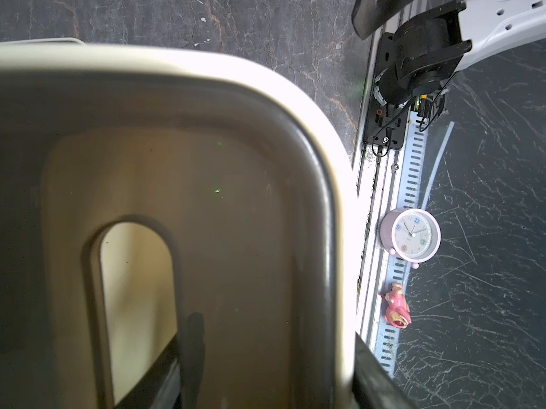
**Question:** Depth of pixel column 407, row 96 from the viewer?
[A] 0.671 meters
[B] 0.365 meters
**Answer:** B

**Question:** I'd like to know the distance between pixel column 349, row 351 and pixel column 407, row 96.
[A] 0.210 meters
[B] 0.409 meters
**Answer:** B

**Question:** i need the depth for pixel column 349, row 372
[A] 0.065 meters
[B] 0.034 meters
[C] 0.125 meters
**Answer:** A

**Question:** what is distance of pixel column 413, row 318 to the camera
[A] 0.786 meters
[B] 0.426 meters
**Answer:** B

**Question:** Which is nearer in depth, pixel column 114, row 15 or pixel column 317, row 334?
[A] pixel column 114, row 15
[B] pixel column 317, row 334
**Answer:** B

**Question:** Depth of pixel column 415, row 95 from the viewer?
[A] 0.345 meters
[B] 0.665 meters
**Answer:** A

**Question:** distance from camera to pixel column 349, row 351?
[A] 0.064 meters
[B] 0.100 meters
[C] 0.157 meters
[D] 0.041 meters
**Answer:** A

